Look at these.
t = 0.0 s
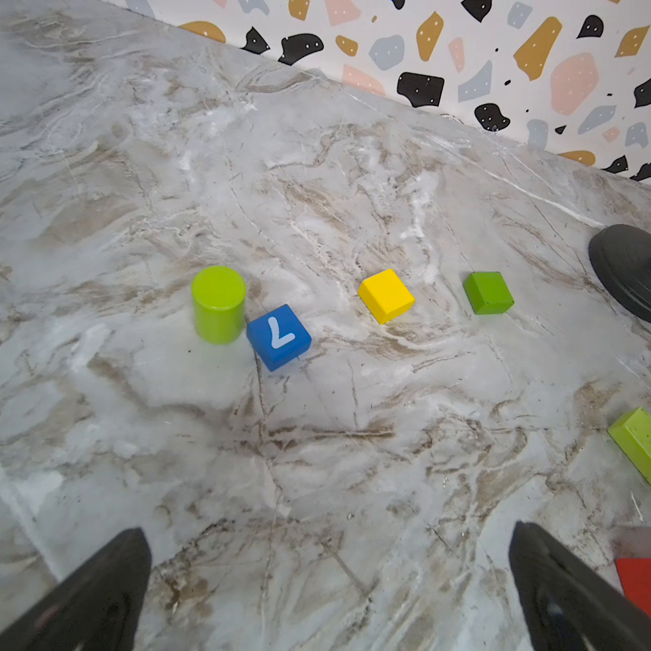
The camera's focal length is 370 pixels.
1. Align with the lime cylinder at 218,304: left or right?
Left, I think.
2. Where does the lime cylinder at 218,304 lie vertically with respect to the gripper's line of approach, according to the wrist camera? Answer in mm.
14 millimeters up in the wrist view.
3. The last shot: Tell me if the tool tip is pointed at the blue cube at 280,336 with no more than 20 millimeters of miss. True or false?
False
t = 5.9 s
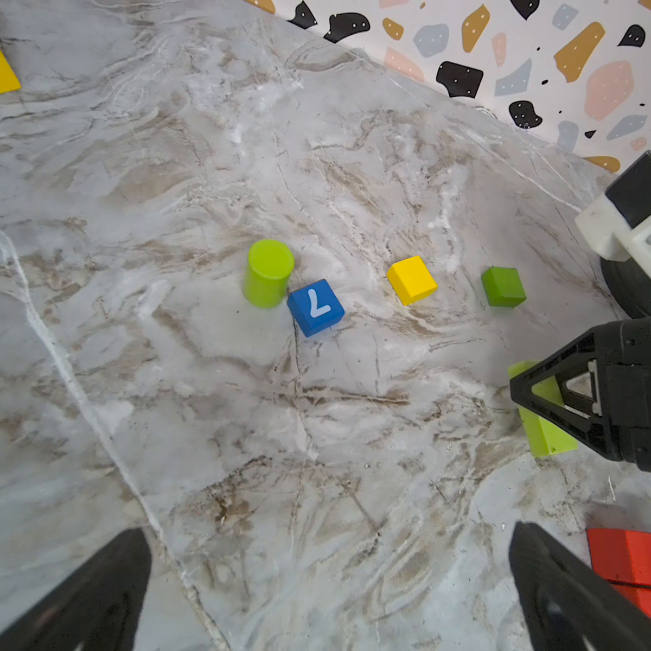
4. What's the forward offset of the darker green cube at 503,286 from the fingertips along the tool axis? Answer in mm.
Still 244 millimeters.
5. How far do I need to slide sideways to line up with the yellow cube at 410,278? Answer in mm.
About 65 millimeters right.
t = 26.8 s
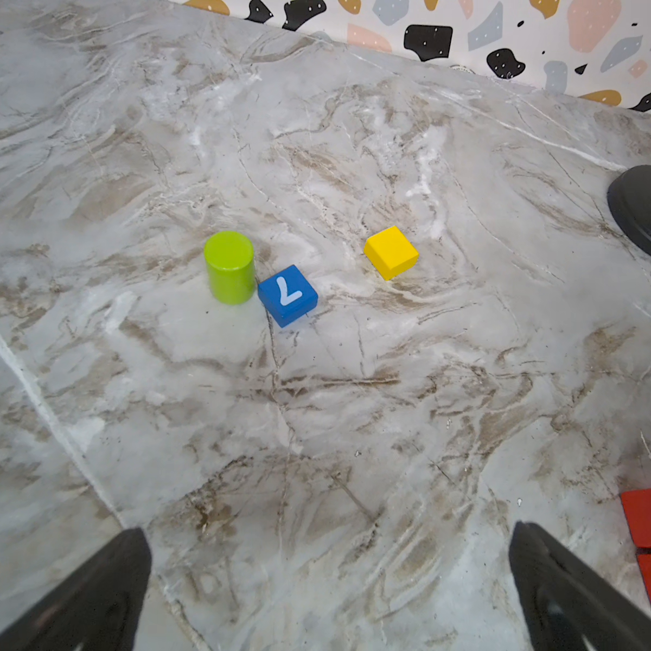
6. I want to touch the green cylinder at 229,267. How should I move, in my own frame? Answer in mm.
Shift 60 millimeters left, 26 millimeters up and 155 millimeters forward.
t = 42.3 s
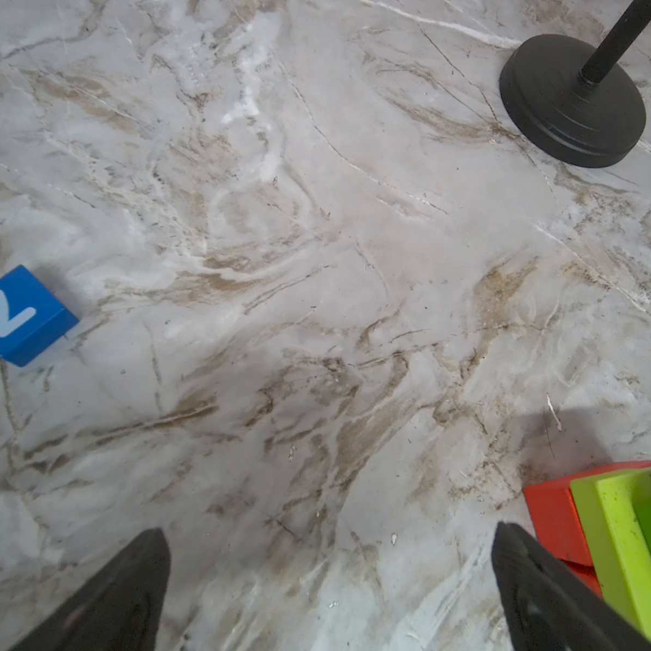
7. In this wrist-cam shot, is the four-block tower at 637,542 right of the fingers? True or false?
True
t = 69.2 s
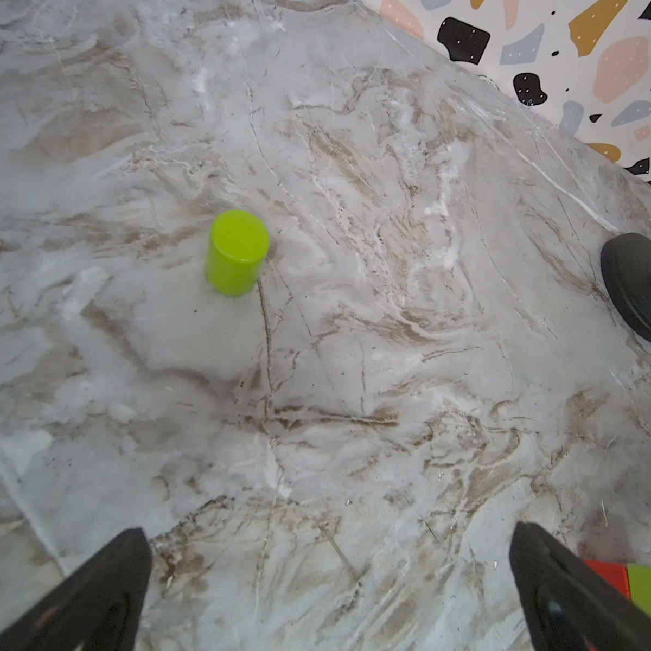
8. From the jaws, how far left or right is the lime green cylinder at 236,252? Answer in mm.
46 millimeters left, roughly.
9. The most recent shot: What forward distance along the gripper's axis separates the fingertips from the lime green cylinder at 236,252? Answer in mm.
Roughly 122 millimeters.
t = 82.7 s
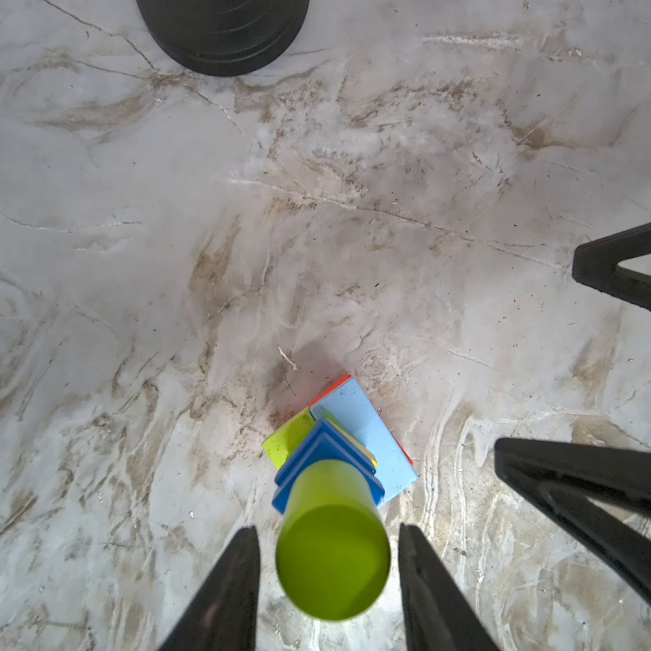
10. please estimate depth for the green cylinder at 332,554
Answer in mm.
It's 92 millimeters away.
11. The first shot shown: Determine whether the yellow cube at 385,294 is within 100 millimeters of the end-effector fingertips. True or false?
False
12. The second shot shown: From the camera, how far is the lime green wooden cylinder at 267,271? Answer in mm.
Maybe 231 millimeters.
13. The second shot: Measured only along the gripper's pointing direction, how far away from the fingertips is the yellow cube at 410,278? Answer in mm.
222 millimeters or so.
